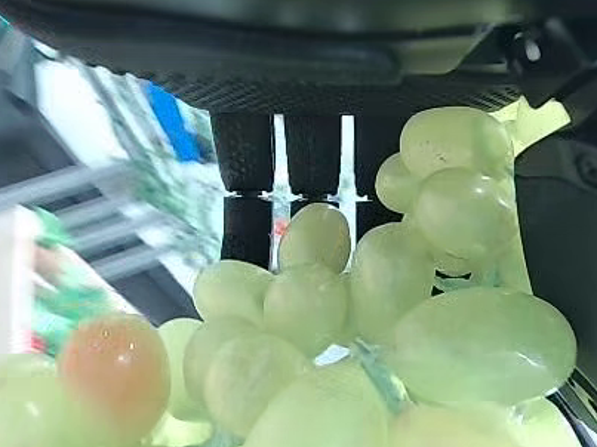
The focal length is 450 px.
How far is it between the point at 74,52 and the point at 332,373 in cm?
5.7

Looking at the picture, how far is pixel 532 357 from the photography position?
0.068 metres

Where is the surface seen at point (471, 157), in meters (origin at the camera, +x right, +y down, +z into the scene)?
(0.034, -0.013, 0.085)

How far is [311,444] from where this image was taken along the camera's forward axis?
5.8 centimetres

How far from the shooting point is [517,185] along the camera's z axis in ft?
0.232

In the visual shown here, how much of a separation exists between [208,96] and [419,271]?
0.053m

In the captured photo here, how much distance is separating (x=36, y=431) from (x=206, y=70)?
0.200 ft

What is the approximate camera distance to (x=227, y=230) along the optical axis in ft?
0.476

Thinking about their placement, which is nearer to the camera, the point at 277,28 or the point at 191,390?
the point at 277,28

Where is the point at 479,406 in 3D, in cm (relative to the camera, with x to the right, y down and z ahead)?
(2.9, 2.9, 6.7)

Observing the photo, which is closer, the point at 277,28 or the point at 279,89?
the point at 277,28

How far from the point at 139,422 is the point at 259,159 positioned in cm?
7.4

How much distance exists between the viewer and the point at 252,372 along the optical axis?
7.2 centimetres

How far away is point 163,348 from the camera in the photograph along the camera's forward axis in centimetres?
8.4

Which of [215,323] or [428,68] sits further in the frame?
[215,323]

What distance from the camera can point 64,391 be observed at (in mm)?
75

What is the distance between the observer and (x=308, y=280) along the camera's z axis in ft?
0.286

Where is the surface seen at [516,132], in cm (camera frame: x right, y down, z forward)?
(4.4, -1.8, 8.9)

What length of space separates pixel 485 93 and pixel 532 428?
58mm

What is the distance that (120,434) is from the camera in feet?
0.250

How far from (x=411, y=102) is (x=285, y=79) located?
30mm
